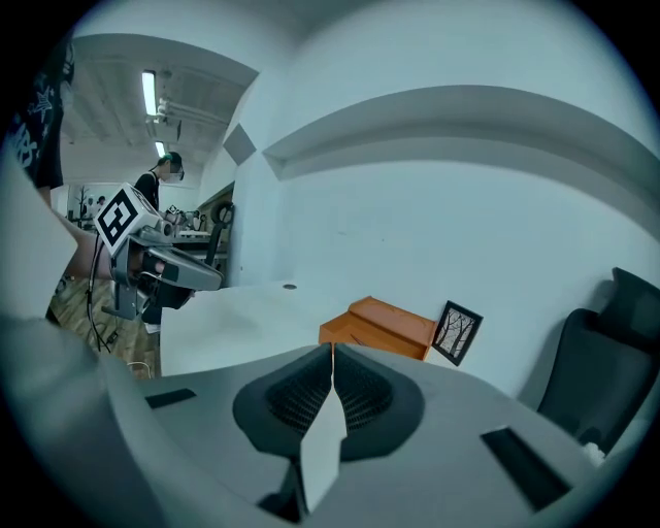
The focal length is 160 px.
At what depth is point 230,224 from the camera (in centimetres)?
100.0

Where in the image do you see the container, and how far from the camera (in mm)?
[378,325], 400 mm

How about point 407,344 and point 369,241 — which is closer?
point 407,344

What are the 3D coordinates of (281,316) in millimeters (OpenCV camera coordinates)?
(-160, 166, 467)

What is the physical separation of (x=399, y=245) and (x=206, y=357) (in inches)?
23.56

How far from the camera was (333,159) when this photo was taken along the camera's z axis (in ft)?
2.072

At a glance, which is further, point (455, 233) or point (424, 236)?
point (424, 236)

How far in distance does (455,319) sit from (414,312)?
0.437 ft

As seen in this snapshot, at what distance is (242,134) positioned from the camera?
691mm

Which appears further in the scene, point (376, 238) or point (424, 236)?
point (376, 238)

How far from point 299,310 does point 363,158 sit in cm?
62.8

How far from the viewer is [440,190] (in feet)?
1.279

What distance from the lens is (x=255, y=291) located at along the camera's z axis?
1.964 feet

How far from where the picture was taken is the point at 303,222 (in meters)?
0.786

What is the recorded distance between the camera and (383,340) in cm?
40.1

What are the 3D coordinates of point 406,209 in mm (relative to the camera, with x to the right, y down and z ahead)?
(246, -176, 465)

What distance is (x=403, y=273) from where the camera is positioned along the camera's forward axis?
1.601 feet

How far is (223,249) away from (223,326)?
99.4 centimetres
